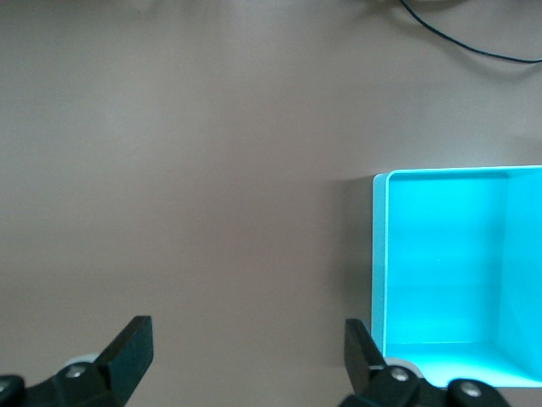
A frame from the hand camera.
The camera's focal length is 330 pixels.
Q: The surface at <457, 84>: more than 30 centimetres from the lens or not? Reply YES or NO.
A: YES
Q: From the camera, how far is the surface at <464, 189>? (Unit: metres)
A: Somewhere near 0.539 metres.
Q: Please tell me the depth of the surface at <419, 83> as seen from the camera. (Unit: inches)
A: Approximately 20.5 inches.
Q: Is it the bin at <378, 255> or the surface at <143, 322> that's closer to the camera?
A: the surface at <143, 322>
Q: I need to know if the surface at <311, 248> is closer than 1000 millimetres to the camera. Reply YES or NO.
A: YES
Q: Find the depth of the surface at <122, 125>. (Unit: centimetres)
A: It's roughly 53.9 centimetres from the lens.
